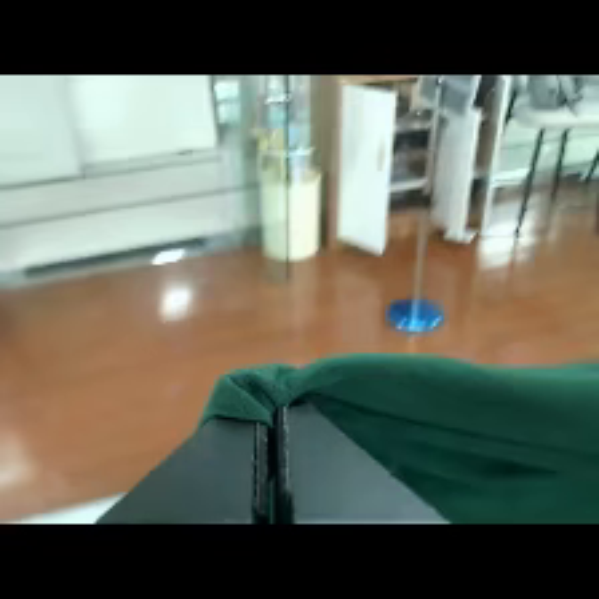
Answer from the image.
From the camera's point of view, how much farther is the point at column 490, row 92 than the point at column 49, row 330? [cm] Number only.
45
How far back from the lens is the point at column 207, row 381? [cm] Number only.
236
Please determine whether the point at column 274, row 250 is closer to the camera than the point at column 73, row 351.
no
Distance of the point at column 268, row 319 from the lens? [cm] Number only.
271
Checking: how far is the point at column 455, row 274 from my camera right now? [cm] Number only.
303
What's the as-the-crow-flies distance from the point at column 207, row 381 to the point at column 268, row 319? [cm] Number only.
47
